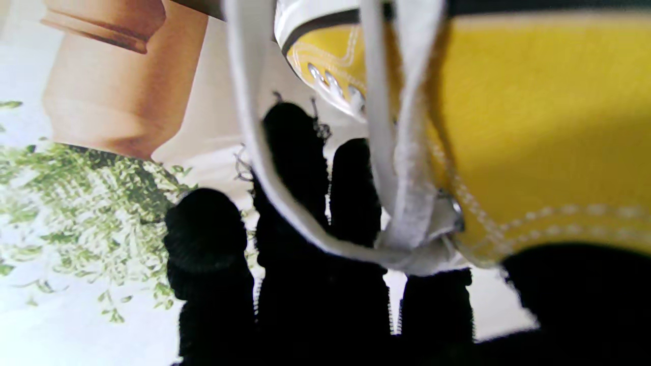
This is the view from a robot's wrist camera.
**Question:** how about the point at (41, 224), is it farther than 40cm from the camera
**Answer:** No.

